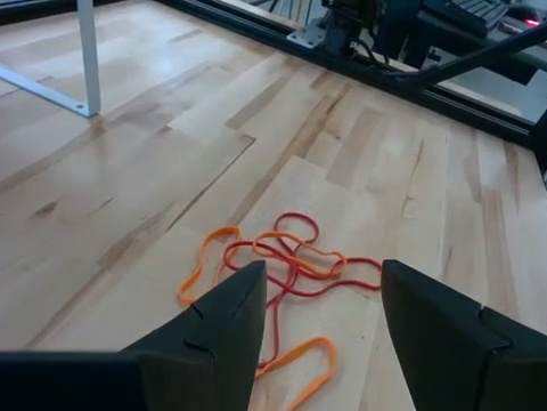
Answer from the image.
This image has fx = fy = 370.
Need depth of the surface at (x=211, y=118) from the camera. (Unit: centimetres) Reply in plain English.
The depth of the surface at (x=211, y=118) is 43.1 cm.
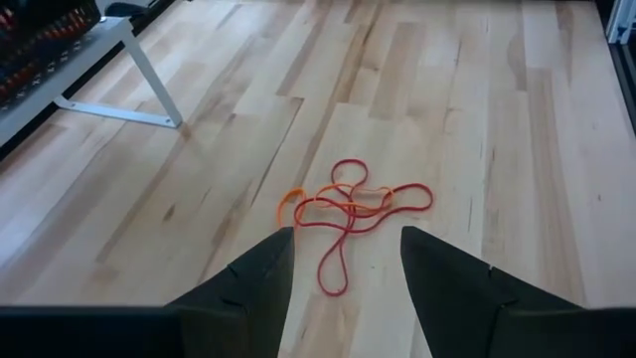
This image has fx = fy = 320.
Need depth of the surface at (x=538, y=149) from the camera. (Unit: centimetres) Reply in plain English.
The depth of the surface at (x=538, y=149) is 33.4 cm.
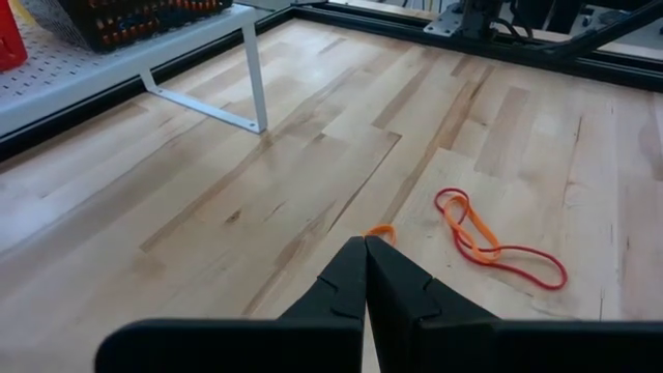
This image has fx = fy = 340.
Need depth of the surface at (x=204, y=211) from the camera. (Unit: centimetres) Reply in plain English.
The depth of the surface at (x=204, y=211) is 31.6 cm.
